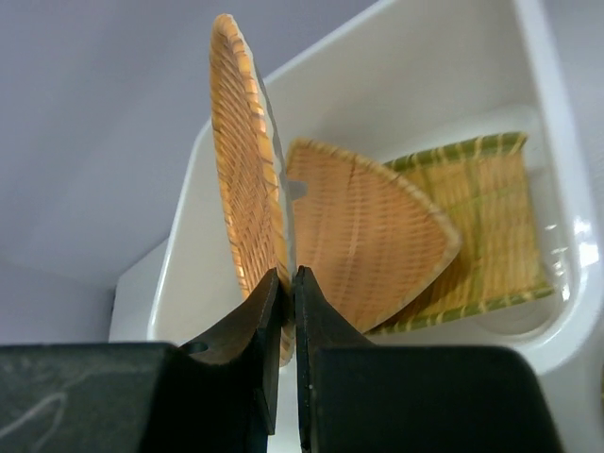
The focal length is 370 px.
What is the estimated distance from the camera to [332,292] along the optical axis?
1.100 feet

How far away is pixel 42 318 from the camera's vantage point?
2.561 feet

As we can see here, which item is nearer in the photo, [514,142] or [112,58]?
[514,142]

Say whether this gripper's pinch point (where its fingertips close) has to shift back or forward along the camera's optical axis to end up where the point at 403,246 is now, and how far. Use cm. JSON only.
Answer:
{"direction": "forward", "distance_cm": 15.7}

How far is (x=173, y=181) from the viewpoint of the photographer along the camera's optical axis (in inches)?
26.34

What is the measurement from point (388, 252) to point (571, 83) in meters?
0.229

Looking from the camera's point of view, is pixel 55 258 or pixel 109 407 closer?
pixel 109 407

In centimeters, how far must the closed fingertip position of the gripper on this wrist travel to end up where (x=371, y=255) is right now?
18.8

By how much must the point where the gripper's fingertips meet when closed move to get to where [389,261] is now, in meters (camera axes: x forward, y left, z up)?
(0.161, -0.076, -0.008)

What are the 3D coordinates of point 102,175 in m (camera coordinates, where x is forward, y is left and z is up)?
(0.635, 0.346, 0.093)

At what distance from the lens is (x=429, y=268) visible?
276mm

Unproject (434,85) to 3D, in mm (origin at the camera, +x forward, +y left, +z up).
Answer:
(352, -124, 137)

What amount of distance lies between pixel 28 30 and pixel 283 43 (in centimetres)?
30.8

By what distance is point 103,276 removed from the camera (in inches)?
34.52

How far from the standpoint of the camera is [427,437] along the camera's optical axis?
2.9 cm

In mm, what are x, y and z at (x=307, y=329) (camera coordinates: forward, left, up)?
(87, -1, -23)

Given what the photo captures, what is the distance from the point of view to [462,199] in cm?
30.8

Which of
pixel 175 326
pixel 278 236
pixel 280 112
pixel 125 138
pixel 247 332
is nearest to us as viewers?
pixel 247 332

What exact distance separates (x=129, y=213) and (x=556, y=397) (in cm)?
70.7

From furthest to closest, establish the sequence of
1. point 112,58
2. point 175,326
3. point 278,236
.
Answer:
1. point 112,58
2. point 175,326
3. point 278,236

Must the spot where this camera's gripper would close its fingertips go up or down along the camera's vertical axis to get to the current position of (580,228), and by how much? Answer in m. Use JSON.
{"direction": "up", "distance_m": 0.019}

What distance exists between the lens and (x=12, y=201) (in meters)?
0.654

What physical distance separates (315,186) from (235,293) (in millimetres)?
147

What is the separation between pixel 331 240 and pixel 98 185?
1.621ft

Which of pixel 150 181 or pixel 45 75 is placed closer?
pixel 45 75

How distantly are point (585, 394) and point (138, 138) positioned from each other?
61.8 centimetres

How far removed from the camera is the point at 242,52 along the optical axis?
0.447 ft
